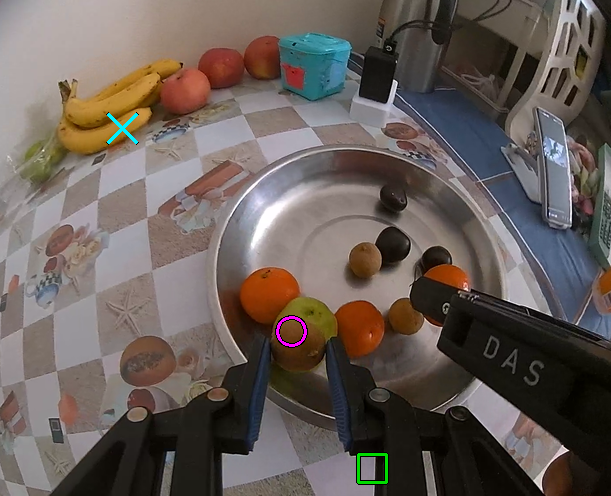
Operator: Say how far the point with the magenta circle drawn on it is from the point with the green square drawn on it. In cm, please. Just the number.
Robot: 12.8
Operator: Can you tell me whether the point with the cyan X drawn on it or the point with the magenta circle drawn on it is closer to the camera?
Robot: point with the magenta circle drawn on it
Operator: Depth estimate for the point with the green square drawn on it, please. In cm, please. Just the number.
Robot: 13.5
